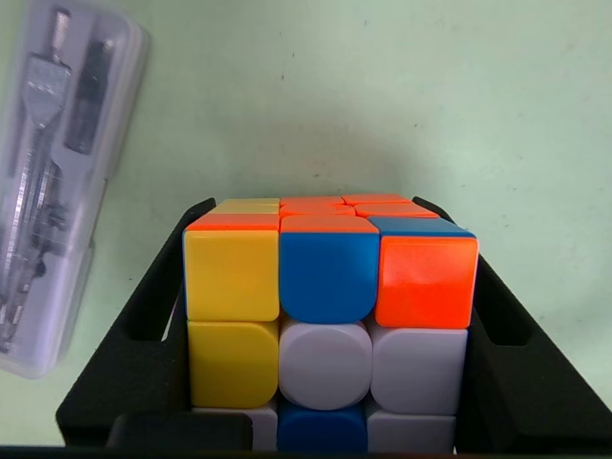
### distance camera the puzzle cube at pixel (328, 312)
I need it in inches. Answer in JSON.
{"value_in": 3.3}

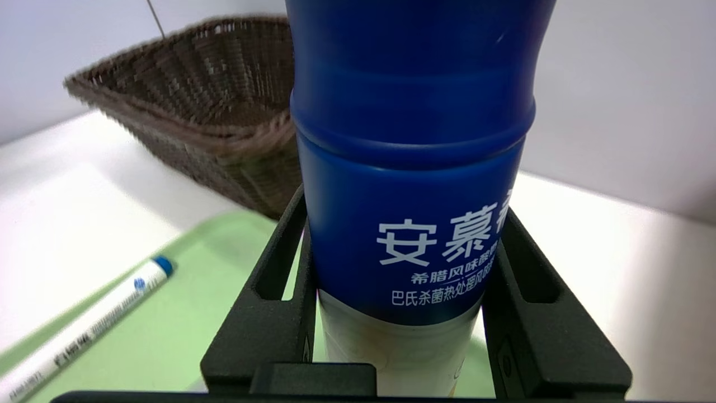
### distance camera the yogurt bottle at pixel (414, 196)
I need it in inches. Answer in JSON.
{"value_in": 2.6}

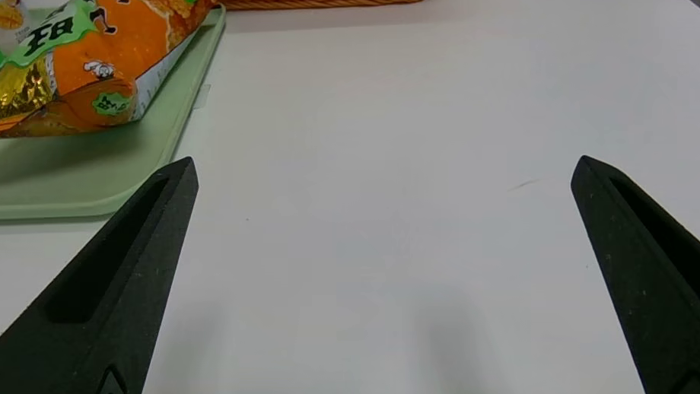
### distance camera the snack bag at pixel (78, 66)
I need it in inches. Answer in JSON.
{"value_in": 10.4}

